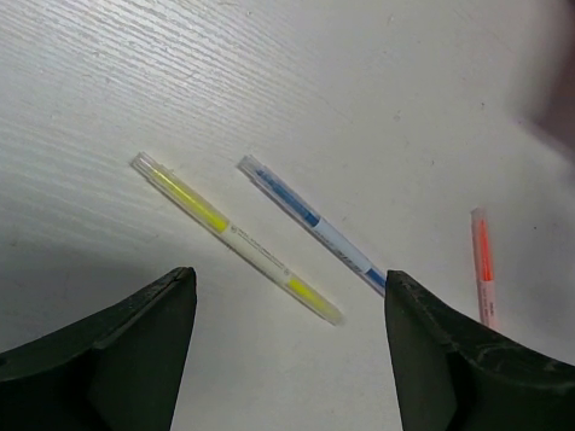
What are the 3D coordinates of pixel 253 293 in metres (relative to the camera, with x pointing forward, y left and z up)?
(0.262, 0.019, -0.043)

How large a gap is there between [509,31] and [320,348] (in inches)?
9.33

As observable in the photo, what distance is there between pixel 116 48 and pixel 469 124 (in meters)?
0.216

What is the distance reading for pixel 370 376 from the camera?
0.311m

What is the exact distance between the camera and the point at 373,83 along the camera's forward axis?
0.268 meters

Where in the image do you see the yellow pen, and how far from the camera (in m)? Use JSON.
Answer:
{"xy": [236, 238], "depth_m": 0.250}

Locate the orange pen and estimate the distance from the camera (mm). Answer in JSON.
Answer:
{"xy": [483, 264], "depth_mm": 333}

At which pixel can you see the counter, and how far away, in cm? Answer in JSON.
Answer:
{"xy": [110, 30], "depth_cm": 20.7}

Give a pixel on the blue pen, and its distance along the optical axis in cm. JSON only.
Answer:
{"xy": [308, 223], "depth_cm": 26.7}

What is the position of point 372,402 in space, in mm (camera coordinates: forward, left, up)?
(318, -58, -128)

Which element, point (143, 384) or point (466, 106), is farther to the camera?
point (466, 106)

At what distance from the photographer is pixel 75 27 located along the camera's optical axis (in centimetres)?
20.1

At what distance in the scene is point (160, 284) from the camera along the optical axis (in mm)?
128

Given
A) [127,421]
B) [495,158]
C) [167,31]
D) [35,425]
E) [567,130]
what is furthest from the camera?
[567,130]

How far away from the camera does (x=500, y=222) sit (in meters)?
0.337

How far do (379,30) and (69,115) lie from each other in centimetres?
16.6

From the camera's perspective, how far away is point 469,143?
0.309 metres

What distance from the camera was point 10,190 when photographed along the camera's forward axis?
0.202m

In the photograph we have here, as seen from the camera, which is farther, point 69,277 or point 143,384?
point 69,277

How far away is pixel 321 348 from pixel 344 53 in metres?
0.172

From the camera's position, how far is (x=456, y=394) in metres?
0.076
